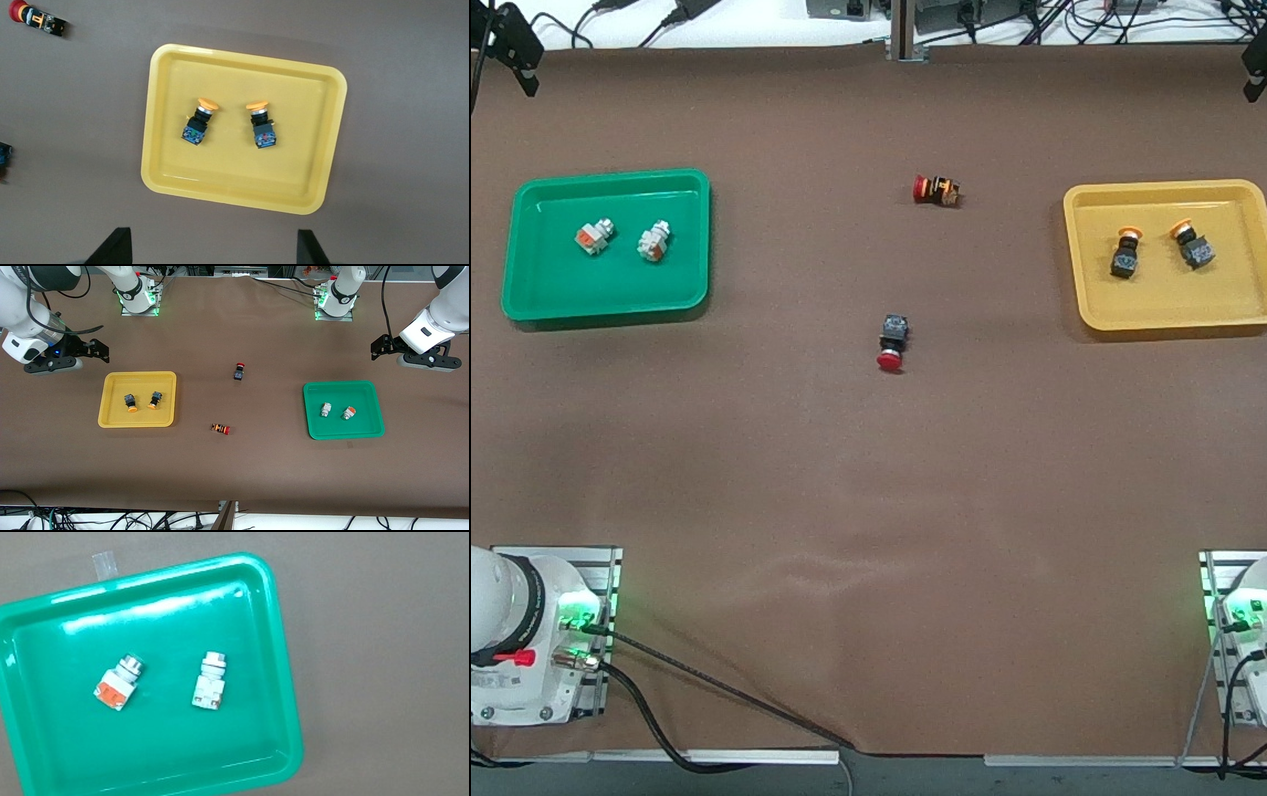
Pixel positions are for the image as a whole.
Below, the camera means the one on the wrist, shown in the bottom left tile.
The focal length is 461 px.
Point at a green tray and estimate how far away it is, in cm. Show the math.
Position in the image: (140, 768)
Opposite edges: (4, 718), (287, 662)
Apparent size = √((287 - 4)² + (718 - 662)²) = 288 px
Actual size ≈ 32.9 cm
Depth = focal length · actual size / apparent size = 461 · 32.9 / 288 = 52.7 cm
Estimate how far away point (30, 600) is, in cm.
50.9
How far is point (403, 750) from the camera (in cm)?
56.0
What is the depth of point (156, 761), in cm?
56.6
